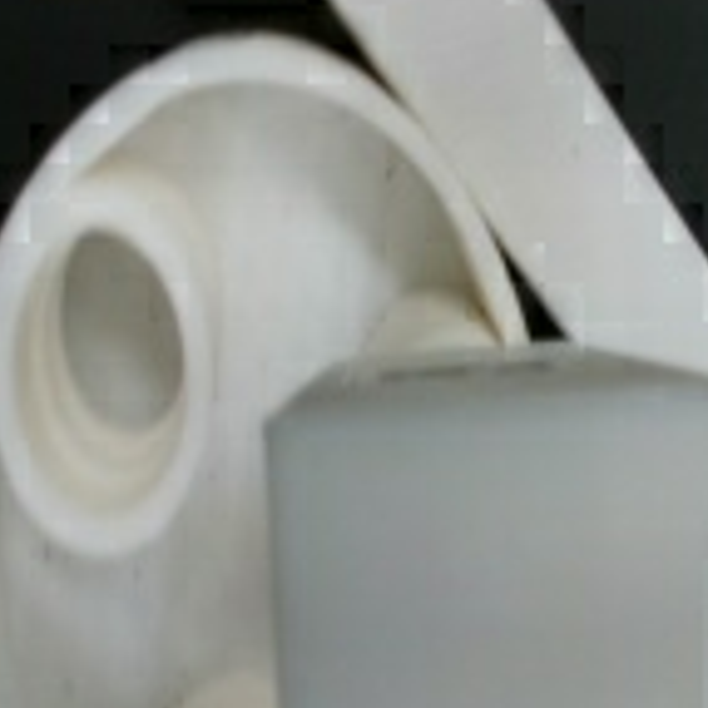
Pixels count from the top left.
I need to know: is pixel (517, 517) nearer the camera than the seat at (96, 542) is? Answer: yes
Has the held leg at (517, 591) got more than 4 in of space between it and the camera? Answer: no
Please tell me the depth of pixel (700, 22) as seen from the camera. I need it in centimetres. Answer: 15.6 cm
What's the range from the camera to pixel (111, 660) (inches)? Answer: 6.0 in
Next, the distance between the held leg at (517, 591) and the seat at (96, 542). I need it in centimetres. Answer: 8.1 cm
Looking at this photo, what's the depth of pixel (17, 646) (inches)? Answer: 6.0 in
